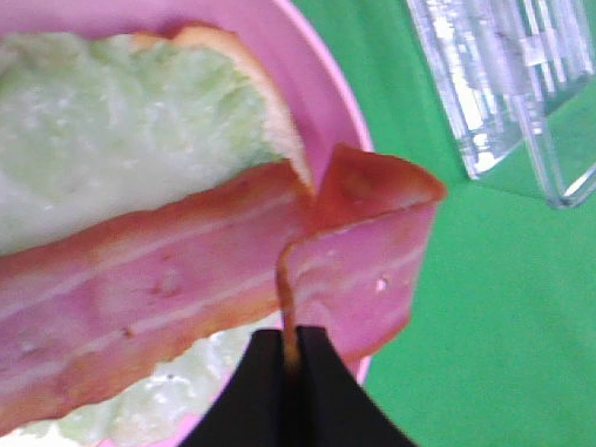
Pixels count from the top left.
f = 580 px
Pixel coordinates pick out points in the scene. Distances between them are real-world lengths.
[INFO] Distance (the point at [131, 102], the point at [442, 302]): 0.184 m
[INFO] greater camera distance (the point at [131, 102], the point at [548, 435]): The point at [548, 435]
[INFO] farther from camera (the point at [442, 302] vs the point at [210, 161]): The point at [442, 302]
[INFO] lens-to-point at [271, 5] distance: 0.173 m
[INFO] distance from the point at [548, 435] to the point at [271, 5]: 0.305 m
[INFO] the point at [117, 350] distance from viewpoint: 0.156 m
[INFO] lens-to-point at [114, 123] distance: 0.155 m
